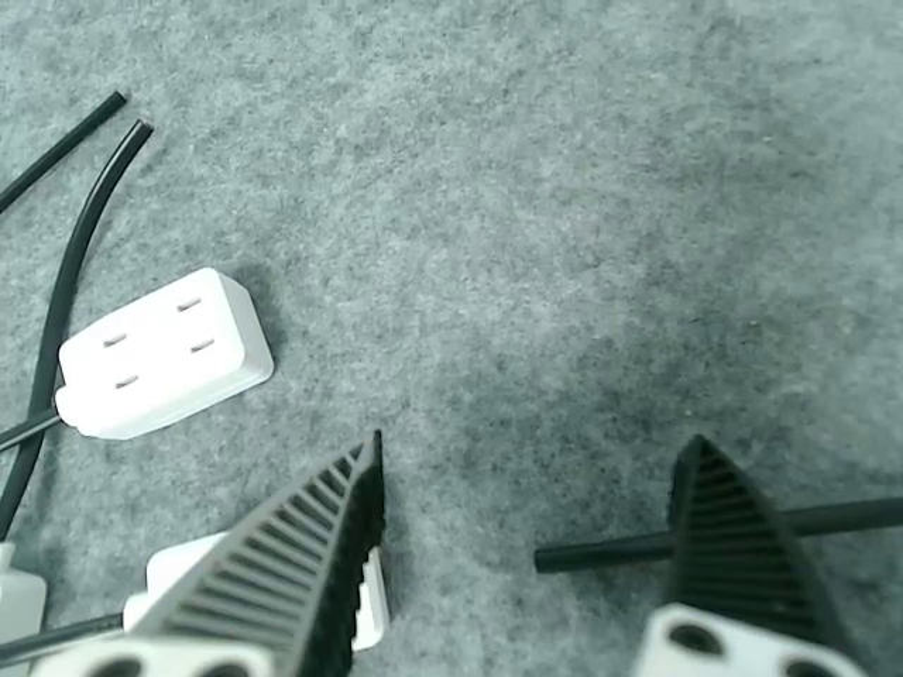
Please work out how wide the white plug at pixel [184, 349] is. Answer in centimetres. I'd say 3.2 cm.
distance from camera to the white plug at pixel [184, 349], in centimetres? Its depth is about 16.0 cm.
